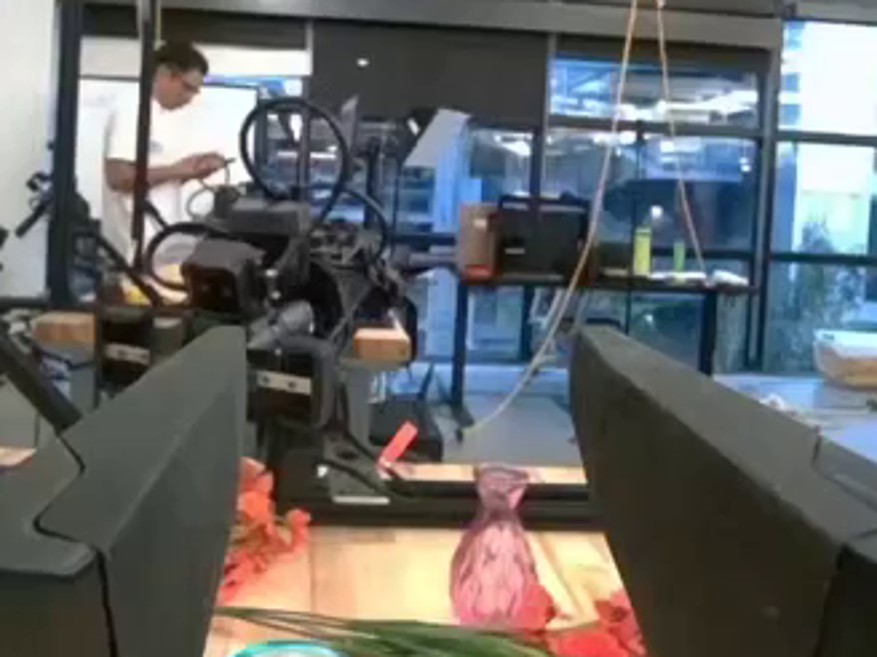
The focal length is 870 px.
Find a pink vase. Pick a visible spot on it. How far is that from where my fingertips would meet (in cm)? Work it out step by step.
Where the fingertips would meet: pixel (431, 370), depth ≈ 10.9 cm
Pink vase: pixel (493, 575), depth ≈ 56.2 cm
Forward = object depth - fingertip depth = 56.2 - 10.9 = 45.3 cm
Right of the fingertips ≈ 8.4 cm
Down from the fingertips ≈ 21.1 cm
Straight-line distance = sqrt(forward^2 + right^2 + down^2) = sqrt(45.3^2 + 8.4^2 + 21.1^2) = 50.7 cm
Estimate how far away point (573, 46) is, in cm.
436.1
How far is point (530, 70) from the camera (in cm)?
433.6
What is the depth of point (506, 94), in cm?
432.5
